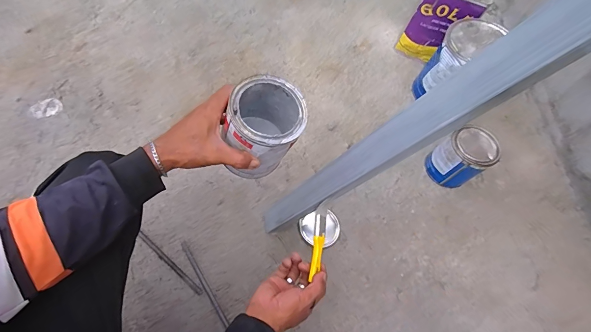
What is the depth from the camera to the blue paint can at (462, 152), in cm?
78.5
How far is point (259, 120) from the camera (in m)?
0.428
